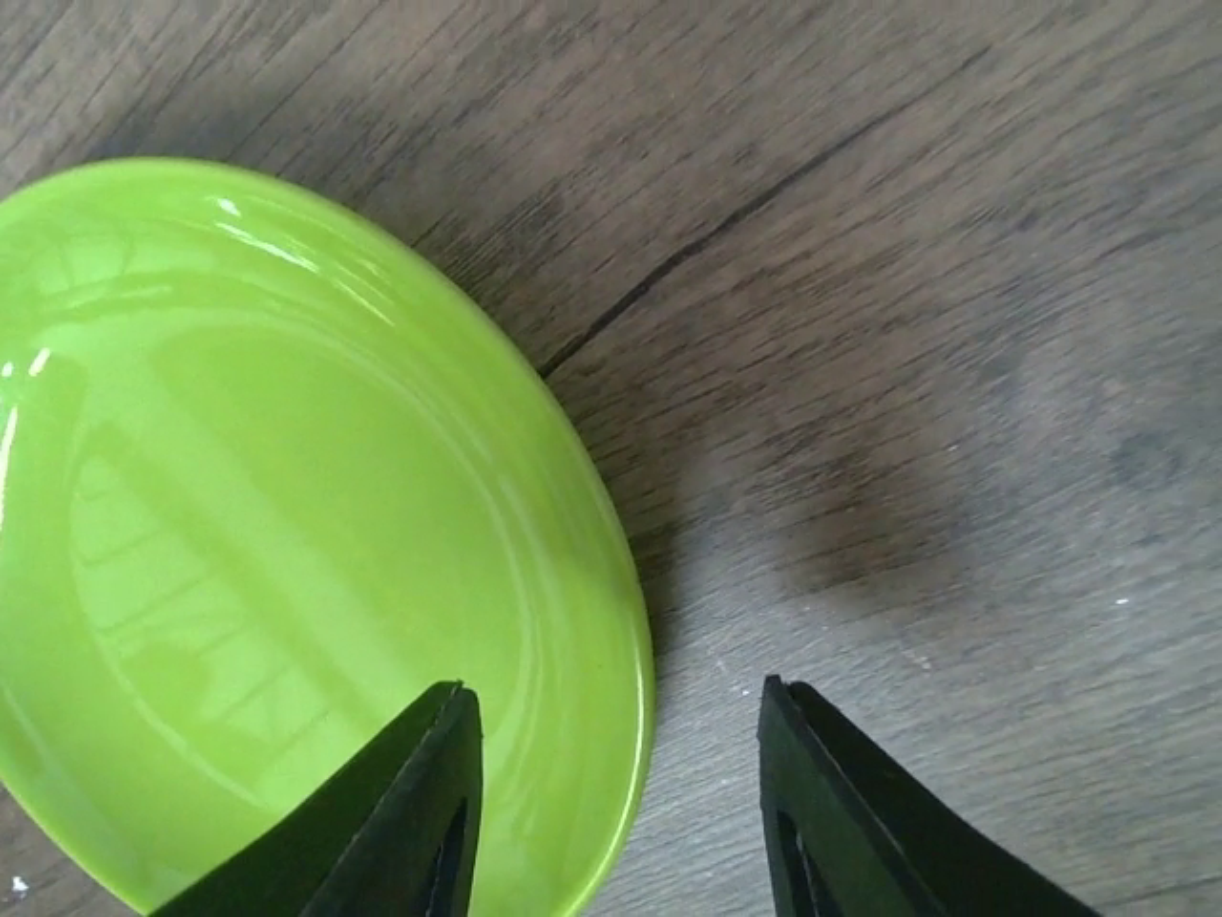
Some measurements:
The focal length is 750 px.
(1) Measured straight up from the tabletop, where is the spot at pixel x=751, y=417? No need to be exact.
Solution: 0 mm
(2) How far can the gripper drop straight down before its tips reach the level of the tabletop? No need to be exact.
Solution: 27 mm
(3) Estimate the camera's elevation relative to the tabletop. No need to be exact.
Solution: 107 mm
